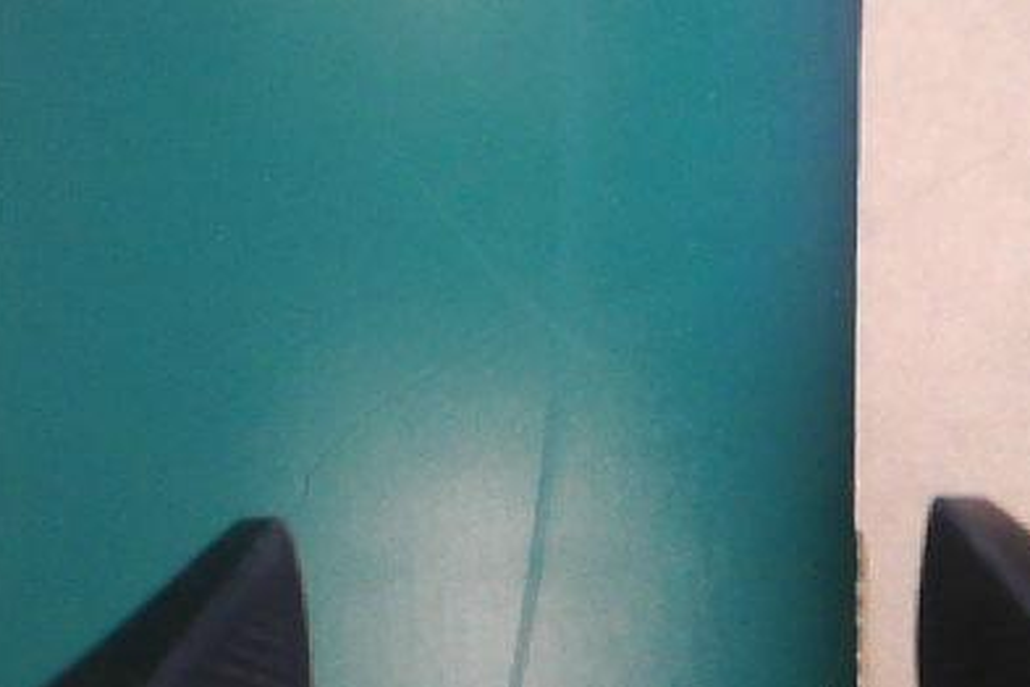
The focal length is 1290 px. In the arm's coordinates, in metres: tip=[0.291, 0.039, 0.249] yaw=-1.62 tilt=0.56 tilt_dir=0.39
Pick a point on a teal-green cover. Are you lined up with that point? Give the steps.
Teal-green cover: pixel (389, 51)
Where the gripper would land: (814, 508)
Error right in the image ≈ -0.106 m
Error up in the image ≈ 0.120 m
Image right, in the arm's axes = (cos(yaw), sin(yaw)) = (cos(-1.62), sin(-1.62)) = (-0.049, -0.999)
Image up, in the arm's axes = (-sin(yaw), cos(yaw)) = (0.999, -0.049)
Move = error right × image right + error up × image up = -0.106 × (-0.049, -0.999) + 0.120 × (0.999, -0.049) = (0.125, 0.100) m
New position = tip + move = (0.291, 0.039) + (0.125, 0.100) = (0.416, 0.139) m
Distance to move = √(0.125² + 0.100²) = 0.160 m
Lined up (within 0.02 m)? 0.160 ≥ 0.02, so no
